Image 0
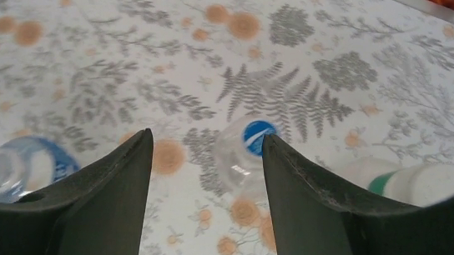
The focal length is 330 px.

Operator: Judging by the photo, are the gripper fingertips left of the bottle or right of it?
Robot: Right.
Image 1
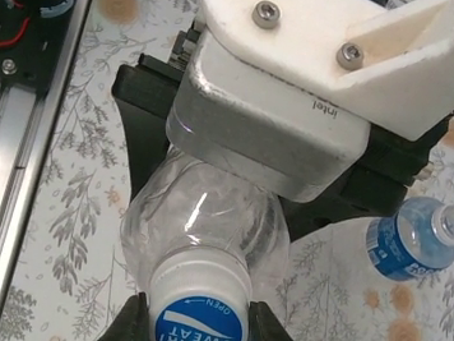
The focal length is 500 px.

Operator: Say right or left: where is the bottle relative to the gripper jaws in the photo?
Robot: Right.
